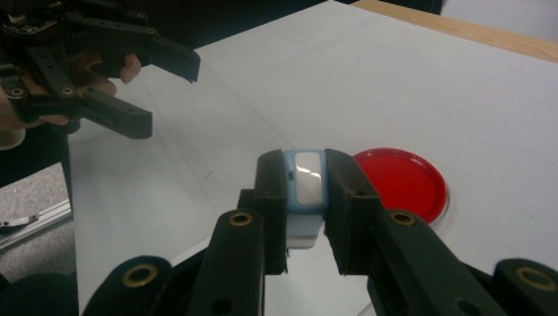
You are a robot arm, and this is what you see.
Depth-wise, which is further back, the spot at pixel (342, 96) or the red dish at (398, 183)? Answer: spot at pixel (342, 96)
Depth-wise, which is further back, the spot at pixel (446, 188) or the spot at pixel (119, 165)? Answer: spot at pixel (119, 165)
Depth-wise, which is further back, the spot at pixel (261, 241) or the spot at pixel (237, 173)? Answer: spot at pixel (237, 173)
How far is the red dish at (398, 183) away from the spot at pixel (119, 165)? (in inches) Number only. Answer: 10.4
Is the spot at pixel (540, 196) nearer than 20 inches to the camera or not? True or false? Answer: true
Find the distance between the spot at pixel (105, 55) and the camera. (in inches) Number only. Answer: 8.8
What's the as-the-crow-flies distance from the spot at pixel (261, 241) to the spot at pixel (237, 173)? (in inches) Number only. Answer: 7.9
